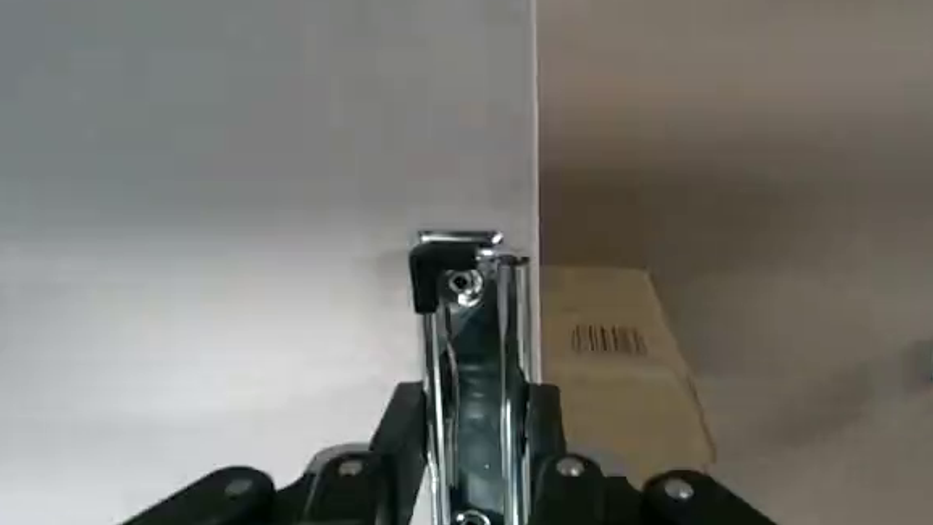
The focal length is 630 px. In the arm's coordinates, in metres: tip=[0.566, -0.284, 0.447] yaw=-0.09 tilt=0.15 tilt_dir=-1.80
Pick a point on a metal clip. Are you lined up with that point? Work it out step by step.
Metal clip: at (472, 294)
Spot straight below the gripper: (479, 417)
Offset right in the image ~ -0.001 m
Offset up in the image ~ 0.033 m
Image right, in the arm's axes = (cos(yaw), sin(yaw)) = (cos(-0.09), sin(-0.09)) = (0.996, -0.090)
Image up, in the arm's axes = (-sin(yaw), cos(yaw)) = (0.090, 0.996)
Move = offset right * image right + offset up * image up = -0.001 * (0.996, -0.090) + 0.033 * (0.090, 0.996) = (0.002, 0.033) m
Target = tip + move = (0.566, -0.284) + (0.002, 0.033) = (0.568, -0.251) m
Length of the move = sqrt(0.002**2 + 0.033**2) = 0.033 m
Lined up (within 0.02 m)? 0.033 >= 0.02, so no
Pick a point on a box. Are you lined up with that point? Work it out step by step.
Box: at (633, 415)
Spot straight below the gripper: (479, 417)
Offset right in the image ~ 0.078 m
Offset up in the image ~ -0.148 m
Image right, in the arm's axes = (cos(yaw), sin(yaw)) = (cos(-0.09), sin(-0.09)) = (0.996, -0.090)
Image up, in the arm's axes = (-sin(yaw), cos(yaw)) = (0.090, 0.996)
Move = offset right * image right + offset up * image up = 0.078 * (0.996, -0.090) + (-0.148) * (0.090, 0.996) = (0.064, -0.154) m
Target = tip + move = (0.566, -0.284) + (0.064, -0.154) = (0.630, -0.438) m
Length of the move = sqrt(0.064**2 + (-0.154)**2) = 0.167 m
Lined up (within 0.02 m)? 0.167 >= 0.02, so no
